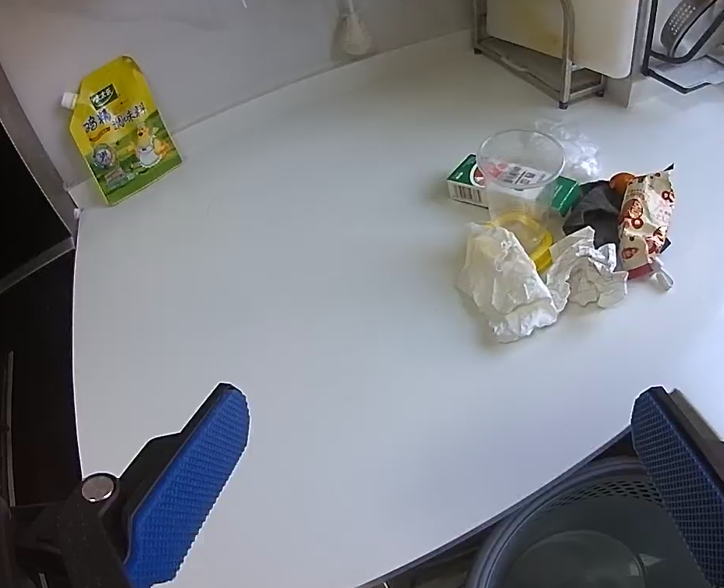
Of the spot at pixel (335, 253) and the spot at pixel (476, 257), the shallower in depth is the spot at pixel (476, 257).
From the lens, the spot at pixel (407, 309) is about 41.0 centimetres away.
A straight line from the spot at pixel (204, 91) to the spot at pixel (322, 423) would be 47.8 centimetres long.
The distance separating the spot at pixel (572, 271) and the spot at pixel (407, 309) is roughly 14.3 centimetres.
